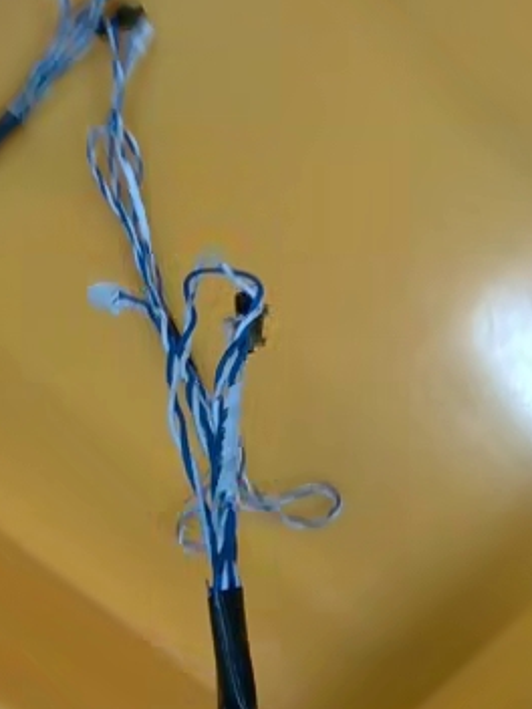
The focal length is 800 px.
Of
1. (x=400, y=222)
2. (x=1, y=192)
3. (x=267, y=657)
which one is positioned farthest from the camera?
(x=267, y=657)

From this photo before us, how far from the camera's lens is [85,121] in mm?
230

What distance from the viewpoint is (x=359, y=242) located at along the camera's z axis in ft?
0.83

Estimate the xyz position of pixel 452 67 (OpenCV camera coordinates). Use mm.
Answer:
(56, -86, 243)

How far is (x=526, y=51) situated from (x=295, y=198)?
82mm

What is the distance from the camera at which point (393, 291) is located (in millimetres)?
257

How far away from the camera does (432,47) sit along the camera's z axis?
0.24 m

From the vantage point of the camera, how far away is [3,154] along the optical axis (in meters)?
0.23

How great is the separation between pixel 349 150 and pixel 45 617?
0.17 meters

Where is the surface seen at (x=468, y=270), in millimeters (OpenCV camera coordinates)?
(65, -27, 259)

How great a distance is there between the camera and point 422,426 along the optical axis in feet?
0.89

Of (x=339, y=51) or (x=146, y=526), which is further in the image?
(x=146, y=526)

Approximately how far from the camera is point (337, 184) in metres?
0.25

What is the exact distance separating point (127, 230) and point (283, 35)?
0.07 metres

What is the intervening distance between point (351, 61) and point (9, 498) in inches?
6.83

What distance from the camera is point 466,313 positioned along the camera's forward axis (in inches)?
10.35

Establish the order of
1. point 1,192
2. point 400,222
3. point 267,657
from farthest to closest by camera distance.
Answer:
point 267,657
point 400,222
point 1,192

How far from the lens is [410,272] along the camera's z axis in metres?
0.26

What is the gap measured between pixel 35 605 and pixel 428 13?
0.22m

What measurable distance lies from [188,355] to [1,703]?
113mm

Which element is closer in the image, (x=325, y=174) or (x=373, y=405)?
(x=325, y=174)

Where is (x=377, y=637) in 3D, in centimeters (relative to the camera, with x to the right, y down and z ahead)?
(4.1, 10.4, 29.0)

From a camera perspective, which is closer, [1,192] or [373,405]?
[1,192]
